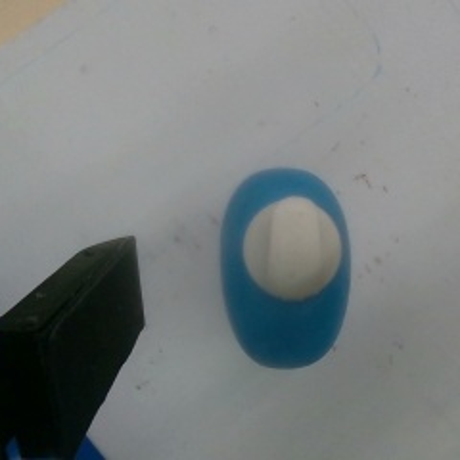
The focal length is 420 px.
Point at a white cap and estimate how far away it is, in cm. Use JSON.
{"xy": [292, 244], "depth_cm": 12.9}
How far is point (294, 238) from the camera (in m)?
0.129
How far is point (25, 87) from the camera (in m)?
0.329
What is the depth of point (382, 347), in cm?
32.3
